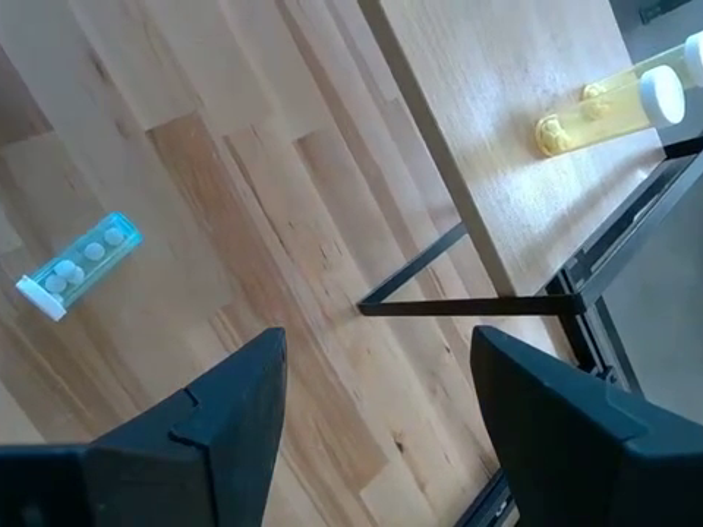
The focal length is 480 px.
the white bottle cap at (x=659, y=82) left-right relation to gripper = Right.
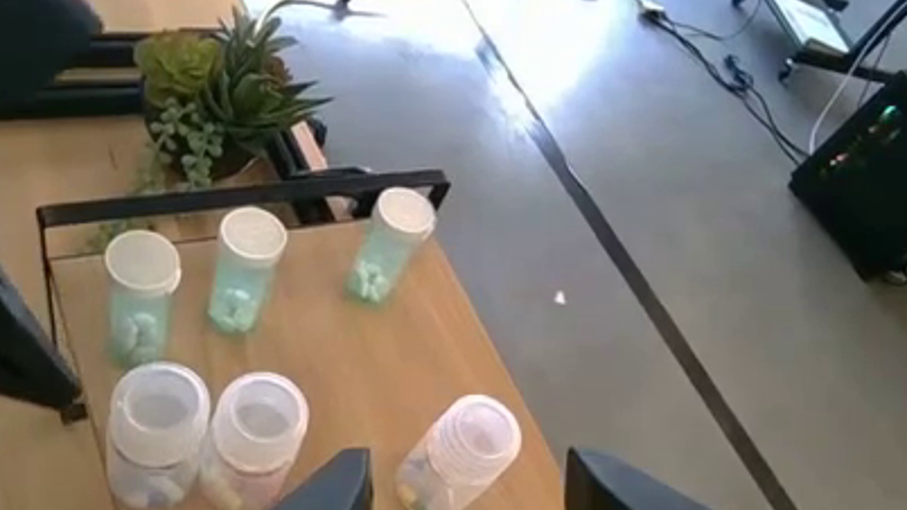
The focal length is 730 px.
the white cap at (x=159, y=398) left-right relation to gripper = Left.
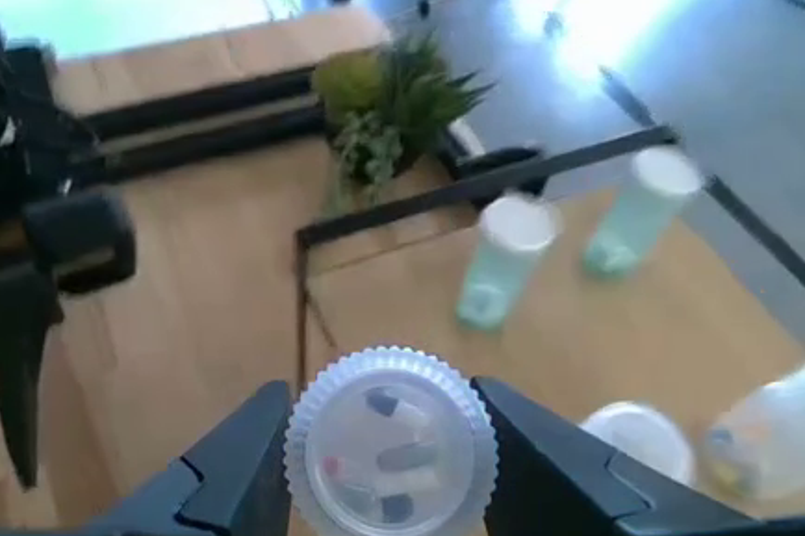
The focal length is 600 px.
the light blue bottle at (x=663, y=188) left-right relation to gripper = Right.
